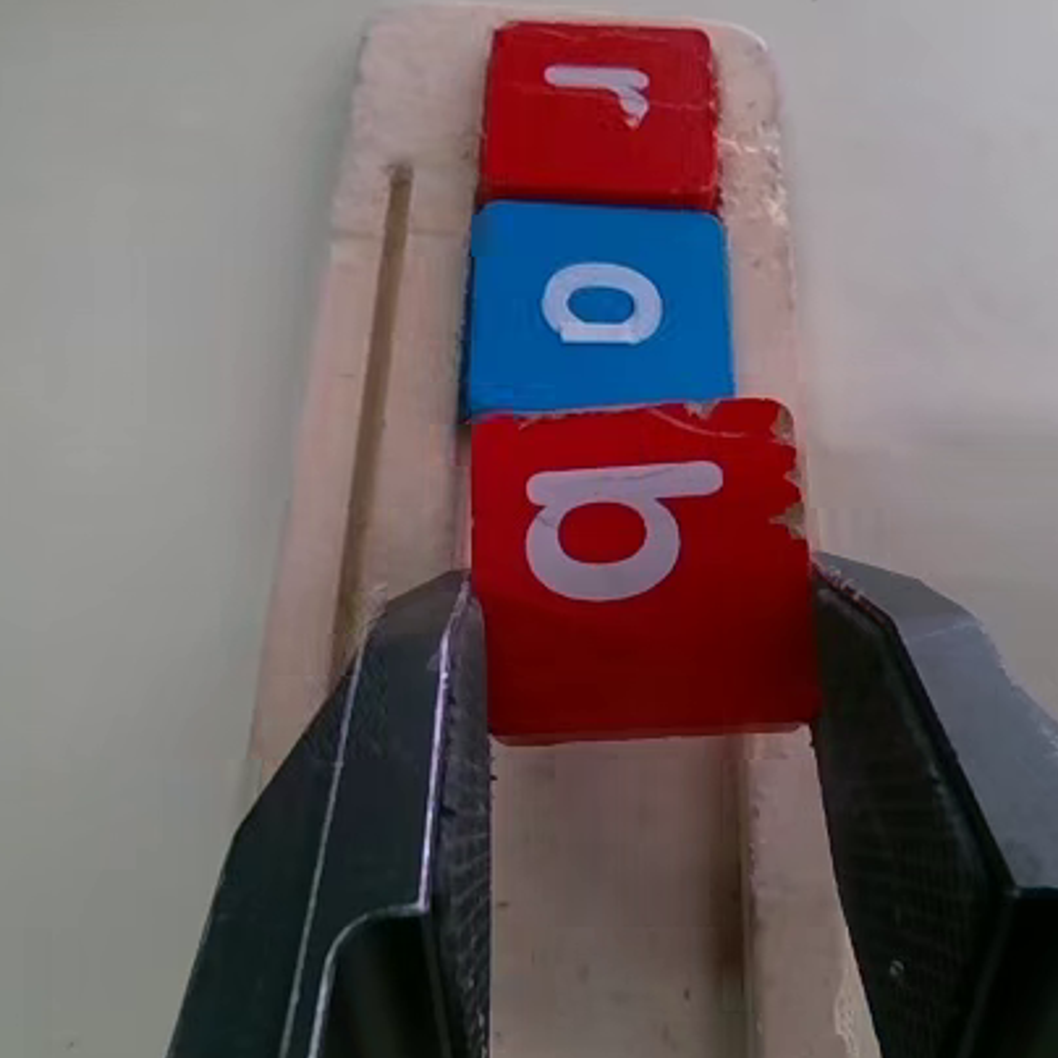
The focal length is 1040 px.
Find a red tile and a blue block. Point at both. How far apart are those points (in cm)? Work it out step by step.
Red tile: pixel (598, 111), depth ≈ 12.9 cm
Blue block: pixel (598, 302), depth ≈ 11.8 cm
Gap in the image plane ≈ 2.7 cm
Depth gap = 12.9 − 11.8 = 1.1 cm
Distance = √(gap in the image plane² + depth gap²) = √(2.7² + 1.1²) = 2.9 cm
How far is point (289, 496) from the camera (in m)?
0.12
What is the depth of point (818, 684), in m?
0.09
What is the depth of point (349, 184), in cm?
13.7
